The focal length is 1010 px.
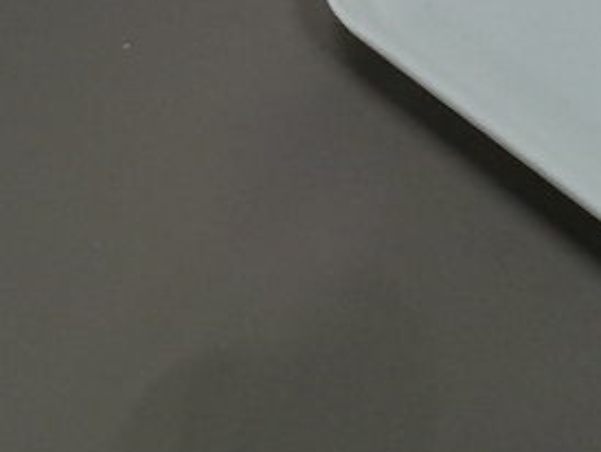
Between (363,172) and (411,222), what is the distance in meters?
0.024

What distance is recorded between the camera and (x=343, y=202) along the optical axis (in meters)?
0.341

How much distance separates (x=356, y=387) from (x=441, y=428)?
30mm

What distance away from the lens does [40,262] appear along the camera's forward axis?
0.350 metres

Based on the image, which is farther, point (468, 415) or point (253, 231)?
point (253, 231)

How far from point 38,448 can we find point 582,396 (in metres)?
0.176

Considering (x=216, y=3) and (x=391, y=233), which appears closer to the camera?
(x=391, y=233)

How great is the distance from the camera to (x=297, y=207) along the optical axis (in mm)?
342

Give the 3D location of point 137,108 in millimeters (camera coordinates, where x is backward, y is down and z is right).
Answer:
(-357, -42, -58)

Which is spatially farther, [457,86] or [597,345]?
[457,86]

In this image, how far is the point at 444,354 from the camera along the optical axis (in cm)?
32.6

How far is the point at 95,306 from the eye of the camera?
34.4cm

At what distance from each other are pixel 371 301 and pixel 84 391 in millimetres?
100

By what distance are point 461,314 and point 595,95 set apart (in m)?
0.086

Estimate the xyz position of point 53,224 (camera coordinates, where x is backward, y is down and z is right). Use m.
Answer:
(-0.352, 0.000, -0.086)

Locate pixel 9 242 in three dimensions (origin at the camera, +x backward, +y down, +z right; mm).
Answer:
(-353, 6, -101)

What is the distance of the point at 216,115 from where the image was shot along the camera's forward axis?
35.3cm

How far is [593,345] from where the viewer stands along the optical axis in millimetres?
320

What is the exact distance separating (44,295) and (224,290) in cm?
6.3

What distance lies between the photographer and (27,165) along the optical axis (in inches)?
14.12

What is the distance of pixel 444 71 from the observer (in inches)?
13.54
